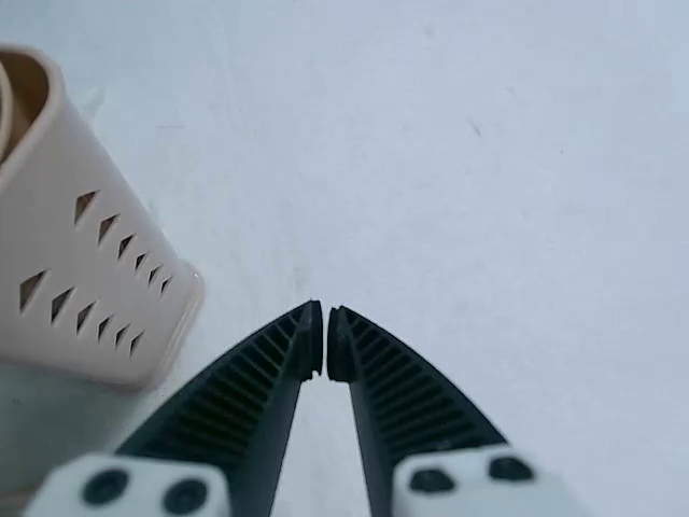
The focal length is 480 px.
Operator: What's the range from the camera to the basket near (x=80, y=269), in inches?
Robot: I'd estimate 5.7 inches.
Operator: depth from camera for the spot at pixel (x=103, y=418)
Report lengths in inches.
Robot: The depth is 9.3 inches.
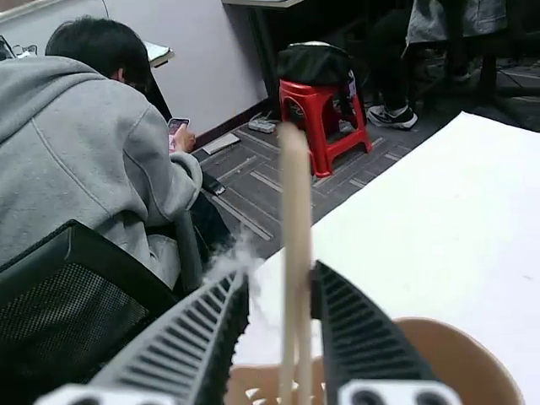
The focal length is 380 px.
Operator: What's the range from the camera to the spot at pixel (x=57, y=342), in inches?
Robot: I'd estimate 23.1 inches.
Operator: depth from camera for the spot at pixel (x=350, y=391)
Report lengths in inches.
Robot: The depth is 2.9 inches.
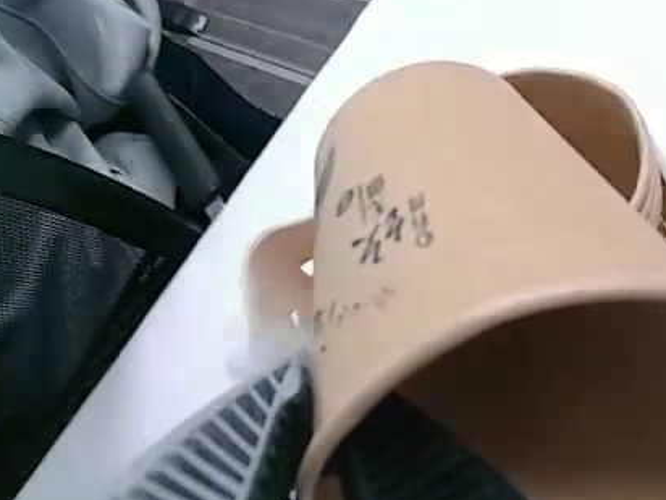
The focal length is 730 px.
Operator: What's the range from the camera to the spot at pixel (x=136, y=447), in inches?
Robot: I'd estimate 18.4 inches.
Operator: depth from camera for the spot at pixel (x=561, y=440)
Report lengths in inches.
Robot: The depth is 6.3 inches.
